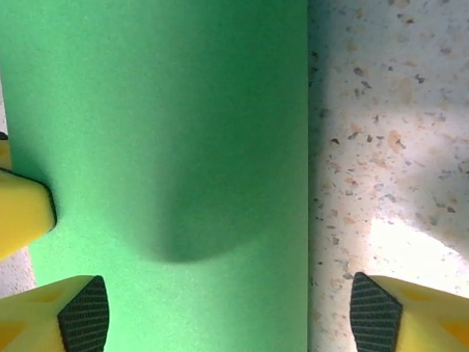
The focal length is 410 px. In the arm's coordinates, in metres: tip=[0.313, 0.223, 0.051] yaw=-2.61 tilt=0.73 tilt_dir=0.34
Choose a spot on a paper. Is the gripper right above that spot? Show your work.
Paper: at (150, 99)
Where the gripper would land: (276, 258)
Gap right in the picture ~ -0.025 m
Gap up in the picture ~ 0.042 m
Picture right, in the arm's axes = (cos(yaw), sin(yaw)) = (cos(-2.61), sin(-2.61)) = (-0.862, -0.507)
Picture up, in the arm's axes = (-sin(yaw), cos(yaw)) = (0.507, -0.862)
Move = gap right * picture right + gap up * picture up = -0.025 * (-0.862, -0.507) + 0.042 * (0.507, -0.862) = (0.043, -0.024) m
New position = tip + move = (0.313, 0.223) + (0.043, -0.024) = (0.356, 0.199) m
Distance to move = sqrt(0.043**2 + (-0.024)**2) = 0.049 m
Lined up (within 0.02 m)? 0.049 >= 0.02, so no
